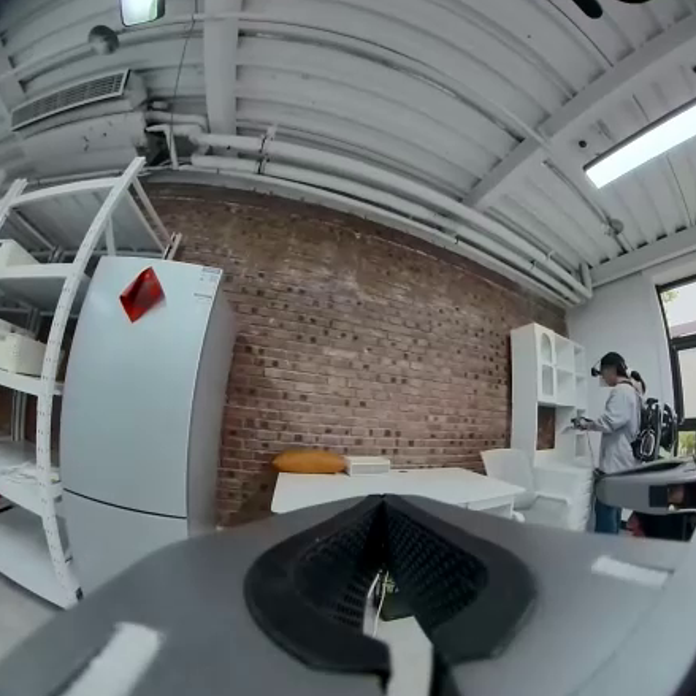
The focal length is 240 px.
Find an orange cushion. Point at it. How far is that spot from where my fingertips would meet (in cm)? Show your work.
Where the fingertips would meet: at (401, 491), depth ≈ 11.0 cm
Orange cushion: at (302, 460), depth ≈ 115.7 cm
Forward = object depth - fingertip depth = 115.7 - 11.0 = 104.7 cm
Right of the fingertips ≈ -43.2 cm
Down from the fingertips ≈ 35.4 cm
Distance = sqrt(forward^2 + right^2 + down^2) = sqrt(104.7^2 + (-43.2)^2 + 35.4^2) = 118.7 cm
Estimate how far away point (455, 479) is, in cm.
134.6
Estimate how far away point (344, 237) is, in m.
1.591
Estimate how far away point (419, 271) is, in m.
1.820
